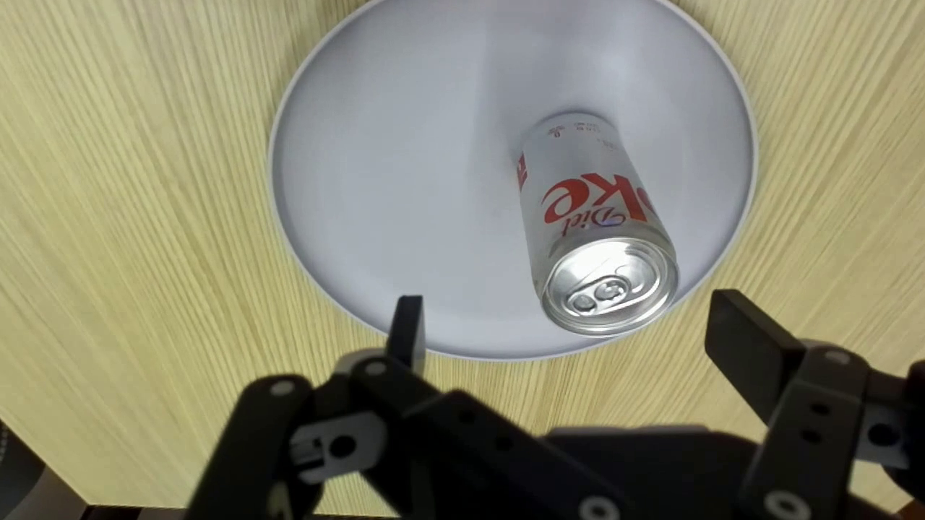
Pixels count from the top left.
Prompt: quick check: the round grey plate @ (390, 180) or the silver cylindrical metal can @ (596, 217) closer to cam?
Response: the silver cylindrical metal can

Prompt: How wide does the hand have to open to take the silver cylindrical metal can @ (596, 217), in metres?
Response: 0.053 m

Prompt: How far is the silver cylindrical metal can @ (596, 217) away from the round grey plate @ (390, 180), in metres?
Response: 0.141 m

